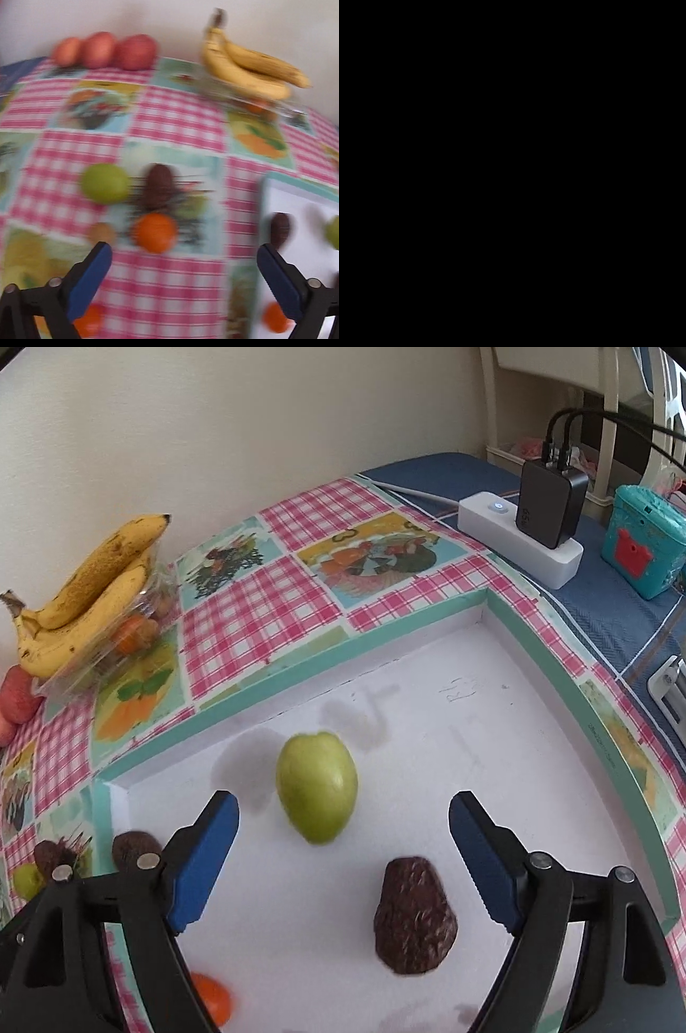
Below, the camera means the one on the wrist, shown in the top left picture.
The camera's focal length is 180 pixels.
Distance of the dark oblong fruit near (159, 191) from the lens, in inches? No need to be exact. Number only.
6

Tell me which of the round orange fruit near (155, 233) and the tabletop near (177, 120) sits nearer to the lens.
round orange fruit

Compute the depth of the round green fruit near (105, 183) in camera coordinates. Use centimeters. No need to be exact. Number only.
15

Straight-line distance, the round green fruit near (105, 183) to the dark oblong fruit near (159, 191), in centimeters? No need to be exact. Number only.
5

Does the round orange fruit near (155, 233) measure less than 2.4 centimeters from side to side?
No

